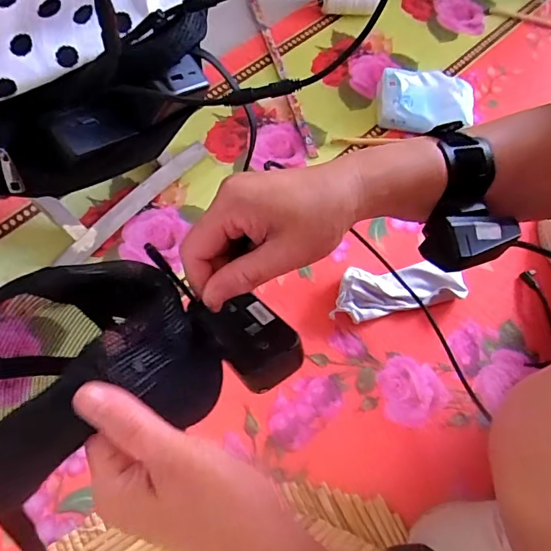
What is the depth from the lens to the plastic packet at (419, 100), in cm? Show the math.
Opposite edges: (376, 99), (473, 105)
Actual size across the line of sight ≈ 15.5 cm
Size in the image = √((473 − 376)² + (105 − 99)²) = 97 px
Focal length ≈ 470 px
Distance = focal length × actual size / size in the image = 470 × 15.5 / 97 = 75.1 cm
